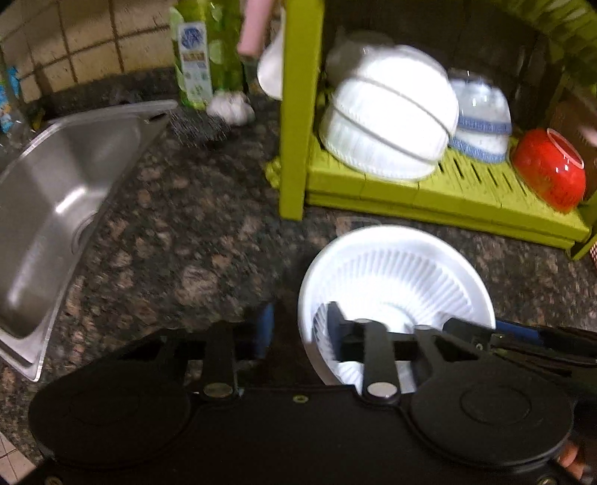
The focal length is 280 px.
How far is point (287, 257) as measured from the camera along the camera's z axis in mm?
232

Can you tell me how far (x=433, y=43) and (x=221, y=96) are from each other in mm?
336

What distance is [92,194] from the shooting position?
1.631 ft

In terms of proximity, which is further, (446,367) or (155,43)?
(155,43)

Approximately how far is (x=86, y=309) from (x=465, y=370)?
26.6cm

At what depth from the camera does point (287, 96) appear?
0.154 metres

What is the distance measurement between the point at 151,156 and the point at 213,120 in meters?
0.093

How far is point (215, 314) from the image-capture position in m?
0.198

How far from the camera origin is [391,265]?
18.5 centimetres

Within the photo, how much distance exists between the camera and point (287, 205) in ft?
0.769

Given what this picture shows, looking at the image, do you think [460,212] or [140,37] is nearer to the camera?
[460,212]

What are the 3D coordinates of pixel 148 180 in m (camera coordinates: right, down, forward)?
(-0.175, -0.071, 0.278)

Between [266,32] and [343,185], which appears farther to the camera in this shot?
[343,185]

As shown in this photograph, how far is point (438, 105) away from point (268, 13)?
0.473ft

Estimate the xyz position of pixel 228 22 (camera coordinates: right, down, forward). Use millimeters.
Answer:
(-98, -291, 273)

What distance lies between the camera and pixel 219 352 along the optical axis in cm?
7.7

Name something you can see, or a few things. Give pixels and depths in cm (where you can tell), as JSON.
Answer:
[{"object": "white ribbed plate", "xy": [396, 284], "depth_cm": 18.8}, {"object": "green dish rack", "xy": [429, 187], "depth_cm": 21.9}, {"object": "steel sink", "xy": [49, 209]}, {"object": "speckled granite countertop", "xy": [179, 239], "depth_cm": 23.5}]

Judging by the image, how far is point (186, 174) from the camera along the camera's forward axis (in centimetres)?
28.6
